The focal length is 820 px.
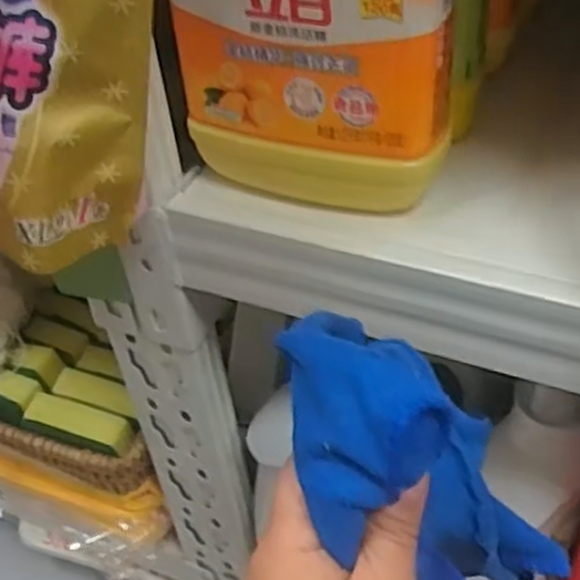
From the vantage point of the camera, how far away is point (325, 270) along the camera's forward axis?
1.477 feet

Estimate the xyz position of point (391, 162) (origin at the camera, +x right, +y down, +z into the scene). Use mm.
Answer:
(52, -66, 419)

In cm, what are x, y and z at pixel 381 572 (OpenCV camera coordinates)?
(3.3, 10.1, 29.5)

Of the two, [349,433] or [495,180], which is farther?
[495,180]

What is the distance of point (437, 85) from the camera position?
1.305 ft

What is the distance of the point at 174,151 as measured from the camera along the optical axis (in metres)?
0.477

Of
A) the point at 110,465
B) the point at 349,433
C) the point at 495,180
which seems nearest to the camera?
the point at 349,433

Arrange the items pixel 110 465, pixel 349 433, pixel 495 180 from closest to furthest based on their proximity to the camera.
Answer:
pixel 349 433 < pixel 495 180 < pixel 110 465

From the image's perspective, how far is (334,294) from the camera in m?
0.465

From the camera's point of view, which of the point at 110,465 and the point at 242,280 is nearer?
the point at 242,280

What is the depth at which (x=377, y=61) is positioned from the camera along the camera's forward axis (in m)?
0.385

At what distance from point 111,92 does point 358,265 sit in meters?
0.153

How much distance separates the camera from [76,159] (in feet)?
1.213

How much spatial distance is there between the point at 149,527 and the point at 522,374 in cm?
45.1

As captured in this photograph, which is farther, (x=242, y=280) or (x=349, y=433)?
(x=242, y=280)

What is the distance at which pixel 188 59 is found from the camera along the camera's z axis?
1.436 ft

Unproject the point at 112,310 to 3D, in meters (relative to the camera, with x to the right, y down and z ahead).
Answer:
(-0.121, 0.013, 0.560)

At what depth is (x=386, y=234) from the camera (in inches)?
17.10

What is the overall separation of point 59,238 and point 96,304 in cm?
18.2

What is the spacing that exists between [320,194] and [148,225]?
105mm

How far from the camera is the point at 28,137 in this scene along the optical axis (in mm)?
355

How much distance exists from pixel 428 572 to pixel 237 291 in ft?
0.739

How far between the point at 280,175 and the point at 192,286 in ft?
0.313
